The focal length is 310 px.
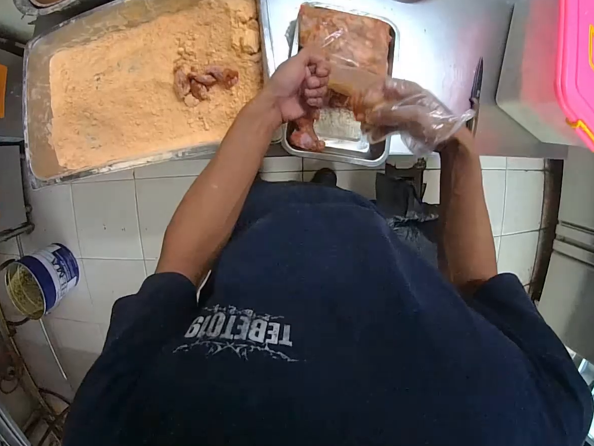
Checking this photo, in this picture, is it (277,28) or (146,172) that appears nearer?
(277,28)

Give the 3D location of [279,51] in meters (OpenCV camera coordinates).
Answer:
(-0.036, -0.326, 0.531)

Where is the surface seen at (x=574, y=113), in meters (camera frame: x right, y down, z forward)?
(0.516, -0.192, 0.377)

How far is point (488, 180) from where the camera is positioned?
4.931ft

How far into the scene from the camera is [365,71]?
19.60 inches

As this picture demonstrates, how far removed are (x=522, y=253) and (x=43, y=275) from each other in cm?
265.8

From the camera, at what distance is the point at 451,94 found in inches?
23.43

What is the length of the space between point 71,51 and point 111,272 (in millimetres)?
1168

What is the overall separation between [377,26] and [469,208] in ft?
1.269

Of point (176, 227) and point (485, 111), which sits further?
point (485, 111)

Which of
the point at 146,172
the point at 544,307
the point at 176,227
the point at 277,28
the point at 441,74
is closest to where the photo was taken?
the point at 176,227

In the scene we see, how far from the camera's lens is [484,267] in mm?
361

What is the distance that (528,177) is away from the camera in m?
1.547

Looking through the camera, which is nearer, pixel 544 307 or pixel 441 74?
pixel 441 74

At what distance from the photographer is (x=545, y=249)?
1530mm

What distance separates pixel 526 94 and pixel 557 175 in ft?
4.287

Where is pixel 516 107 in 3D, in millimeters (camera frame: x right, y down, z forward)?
(515, -261, 558)

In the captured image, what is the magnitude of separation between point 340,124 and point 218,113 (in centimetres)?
23.9

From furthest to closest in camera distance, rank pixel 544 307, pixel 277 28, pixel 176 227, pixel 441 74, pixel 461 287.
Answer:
pixel 544 307 → pixel 441 74 → pixel 277 28 → pixel 176 227 → pixel 461 287

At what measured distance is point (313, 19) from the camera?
1.558 ft

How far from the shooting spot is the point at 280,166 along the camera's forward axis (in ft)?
4.425

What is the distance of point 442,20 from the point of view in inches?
22.06

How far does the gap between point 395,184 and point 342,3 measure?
2.466 ft
